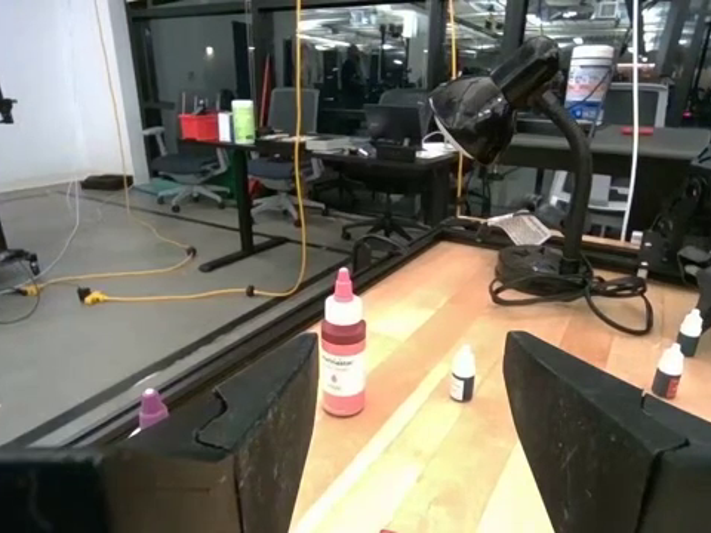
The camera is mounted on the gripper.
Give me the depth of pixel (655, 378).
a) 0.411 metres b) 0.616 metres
a)
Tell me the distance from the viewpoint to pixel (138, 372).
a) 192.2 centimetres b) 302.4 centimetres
a)
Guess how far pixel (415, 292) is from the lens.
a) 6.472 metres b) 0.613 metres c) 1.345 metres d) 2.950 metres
b)
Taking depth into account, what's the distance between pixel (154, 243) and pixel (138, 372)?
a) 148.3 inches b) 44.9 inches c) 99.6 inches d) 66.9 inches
d)
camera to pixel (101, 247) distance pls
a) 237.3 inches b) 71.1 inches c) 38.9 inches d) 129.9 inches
d)
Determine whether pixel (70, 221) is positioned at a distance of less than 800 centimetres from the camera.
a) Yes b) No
a)
